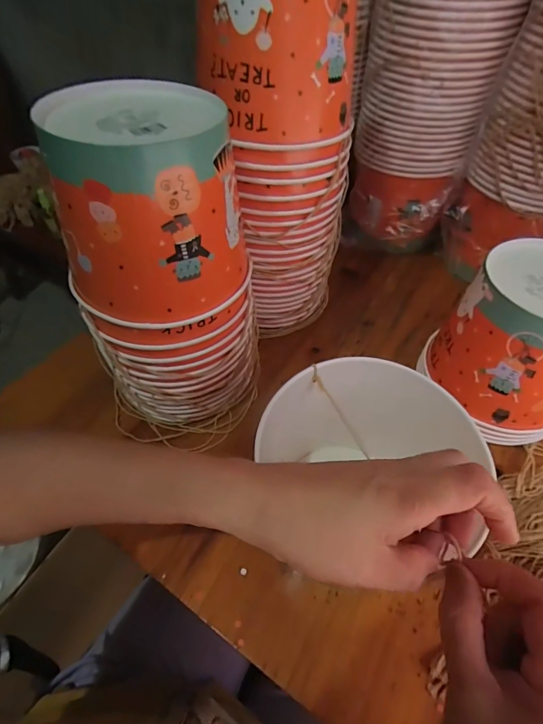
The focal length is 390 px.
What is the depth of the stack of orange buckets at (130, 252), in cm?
36.3
